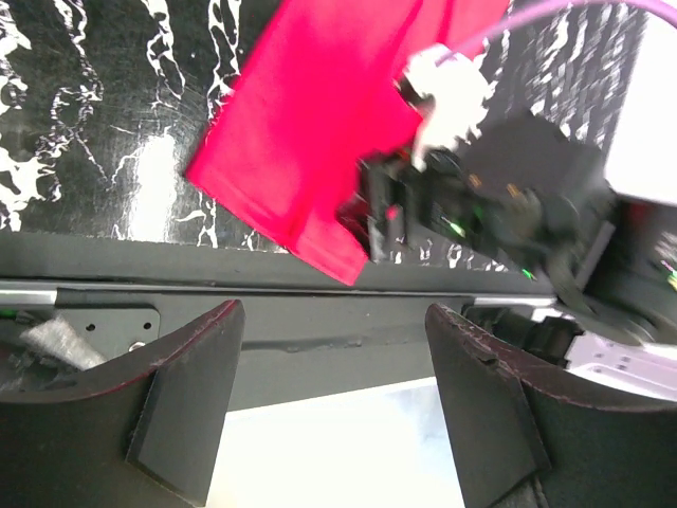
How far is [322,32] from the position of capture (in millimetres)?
364

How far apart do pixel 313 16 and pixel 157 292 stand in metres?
0.27

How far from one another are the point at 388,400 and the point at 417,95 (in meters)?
0.40

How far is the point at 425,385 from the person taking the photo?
587mm

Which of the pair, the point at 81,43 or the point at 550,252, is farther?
the point at 81,43

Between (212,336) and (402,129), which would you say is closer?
(212,336)

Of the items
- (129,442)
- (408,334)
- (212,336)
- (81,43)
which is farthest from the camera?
(408,334)

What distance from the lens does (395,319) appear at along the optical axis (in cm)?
51.5

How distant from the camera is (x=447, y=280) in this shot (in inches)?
22.34

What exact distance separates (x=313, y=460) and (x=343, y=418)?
6.0 centimetres

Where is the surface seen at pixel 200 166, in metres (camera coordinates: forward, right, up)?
(0.334, -0.113, 0.074)

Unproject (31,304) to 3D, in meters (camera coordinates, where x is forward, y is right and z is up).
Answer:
(0.285, -0.216, -0.032)

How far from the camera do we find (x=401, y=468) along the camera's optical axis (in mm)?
604

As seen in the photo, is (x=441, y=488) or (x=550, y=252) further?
(x=441, y=488)

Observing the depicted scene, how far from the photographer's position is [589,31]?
618 millimetres

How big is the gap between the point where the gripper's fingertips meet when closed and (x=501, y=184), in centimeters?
12.6

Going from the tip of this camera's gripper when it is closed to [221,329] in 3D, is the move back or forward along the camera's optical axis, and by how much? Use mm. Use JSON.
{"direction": "back", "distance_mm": 26}

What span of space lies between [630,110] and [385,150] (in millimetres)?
613

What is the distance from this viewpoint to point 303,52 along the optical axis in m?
0.36

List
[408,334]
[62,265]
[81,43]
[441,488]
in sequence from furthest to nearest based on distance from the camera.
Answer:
[441,488] → [408,334] → [62,265] → [81,43]

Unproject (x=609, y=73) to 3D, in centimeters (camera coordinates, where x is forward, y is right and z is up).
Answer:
(68.5, 45.3, 31.0)

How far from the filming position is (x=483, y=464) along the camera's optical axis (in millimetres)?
94

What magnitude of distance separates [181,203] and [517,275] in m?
0.54

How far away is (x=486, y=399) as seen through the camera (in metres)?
0.09

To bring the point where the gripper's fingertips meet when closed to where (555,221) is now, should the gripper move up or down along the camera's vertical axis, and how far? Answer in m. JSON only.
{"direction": "up", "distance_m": 0.039}

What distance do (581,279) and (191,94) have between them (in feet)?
1.00

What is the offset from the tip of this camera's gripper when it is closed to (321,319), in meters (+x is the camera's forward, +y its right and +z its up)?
(0.298, -0.019, -0.047)
